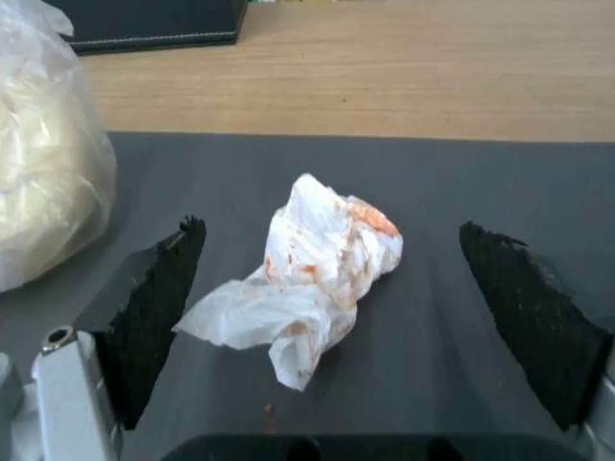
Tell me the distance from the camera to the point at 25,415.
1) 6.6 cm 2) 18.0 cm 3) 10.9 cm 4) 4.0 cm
1
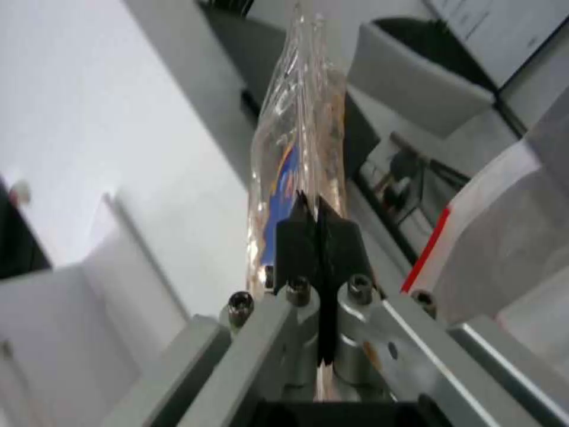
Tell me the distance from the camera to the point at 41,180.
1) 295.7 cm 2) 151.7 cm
2
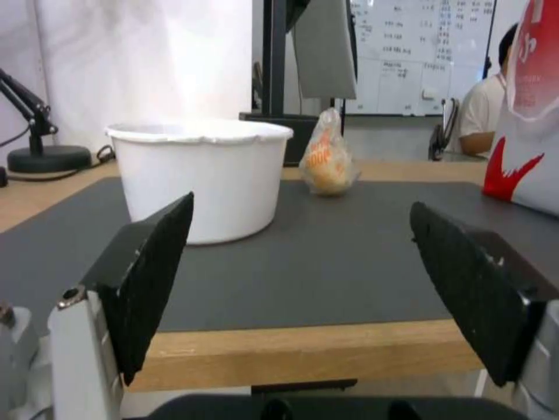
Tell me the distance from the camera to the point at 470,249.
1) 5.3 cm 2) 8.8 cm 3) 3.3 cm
2
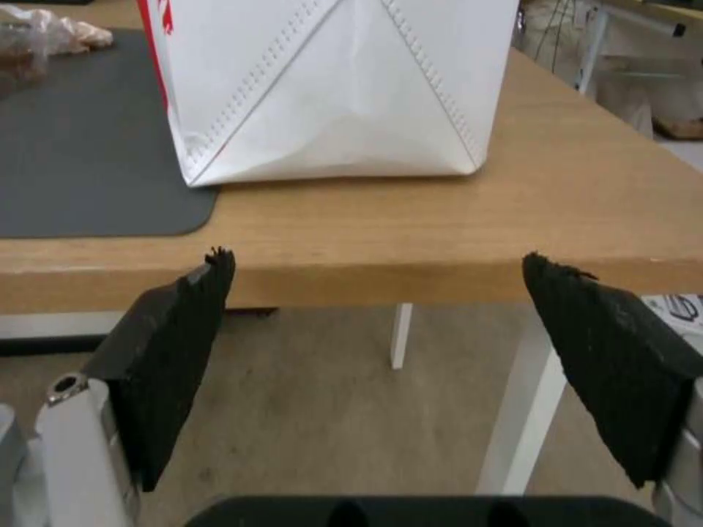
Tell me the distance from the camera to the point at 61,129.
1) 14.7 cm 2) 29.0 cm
2
